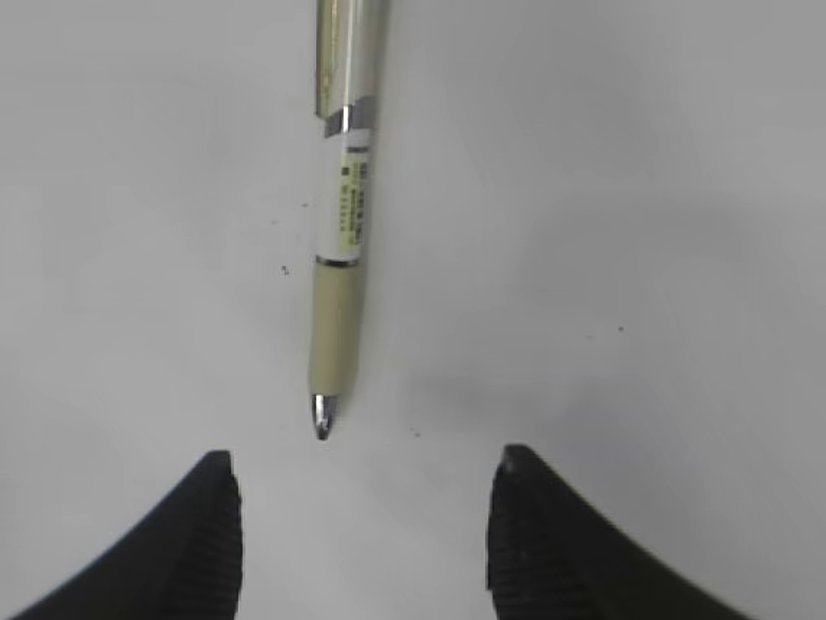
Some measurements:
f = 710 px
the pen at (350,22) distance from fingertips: 11.3 cm.
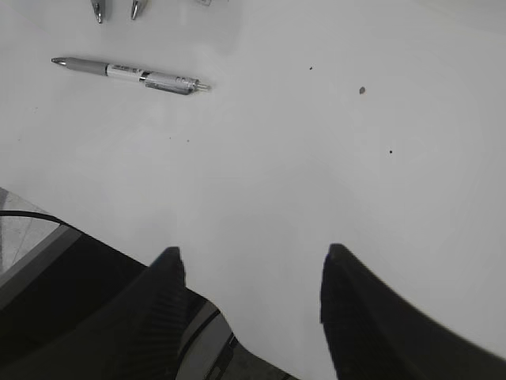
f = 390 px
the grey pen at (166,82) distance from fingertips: 27.5 cm.
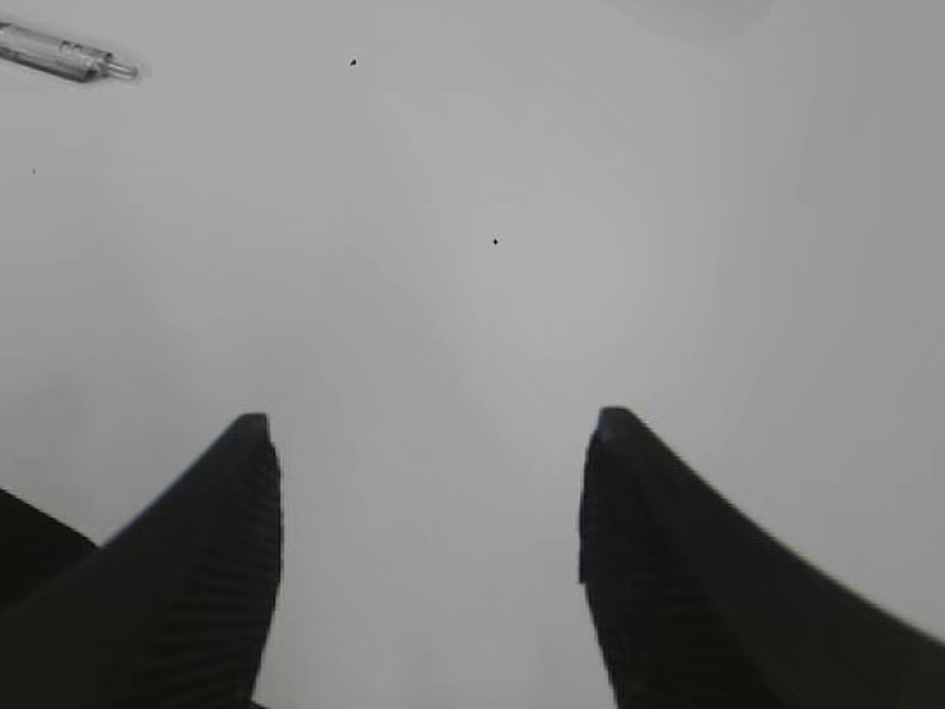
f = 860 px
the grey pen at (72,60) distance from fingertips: 31.1 cm.
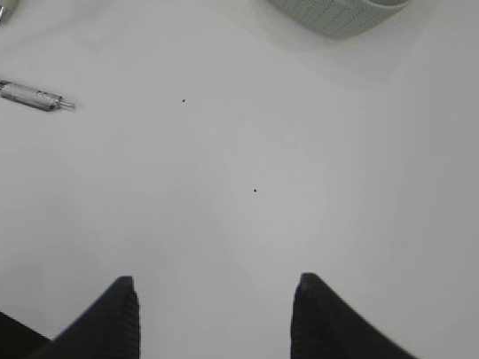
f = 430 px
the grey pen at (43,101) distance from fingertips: 30.8 cm.
